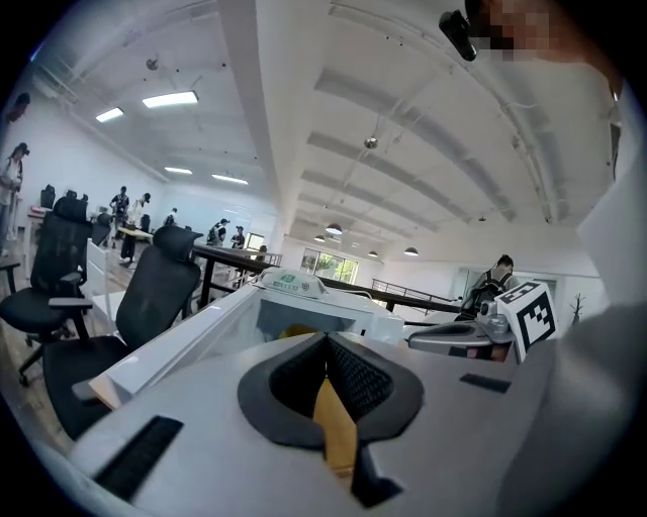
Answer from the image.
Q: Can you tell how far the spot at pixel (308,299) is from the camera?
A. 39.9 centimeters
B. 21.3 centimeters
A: A
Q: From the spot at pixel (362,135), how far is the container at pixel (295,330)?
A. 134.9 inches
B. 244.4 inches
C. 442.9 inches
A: A
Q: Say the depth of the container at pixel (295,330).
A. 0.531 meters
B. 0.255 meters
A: A
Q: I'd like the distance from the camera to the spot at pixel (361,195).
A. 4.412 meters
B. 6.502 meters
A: A
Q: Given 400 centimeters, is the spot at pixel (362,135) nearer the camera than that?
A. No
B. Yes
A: B
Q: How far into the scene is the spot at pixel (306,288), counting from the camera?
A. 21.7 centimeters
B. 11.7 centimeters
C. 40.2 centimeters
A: C
